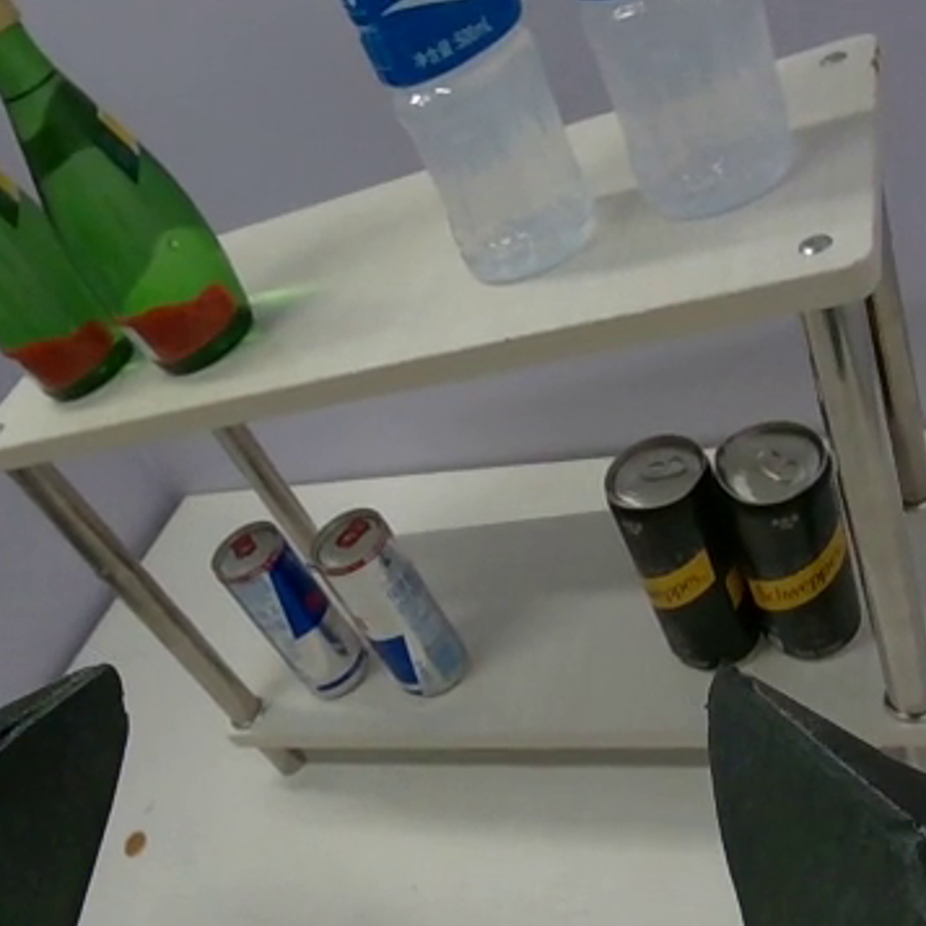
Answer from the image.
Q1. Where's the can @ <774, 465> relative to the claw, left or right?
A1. right

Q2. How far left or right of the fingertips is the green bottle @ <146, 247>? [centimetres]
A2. 14.0cm left

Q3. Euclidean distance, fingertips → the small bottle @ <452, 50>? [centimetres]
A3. 31.4cm

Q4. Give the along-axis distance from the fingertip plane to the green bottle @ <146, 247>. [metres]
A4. 0.342m

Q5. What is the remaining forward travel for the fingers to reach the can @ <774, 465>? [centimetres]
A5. 27.8cm

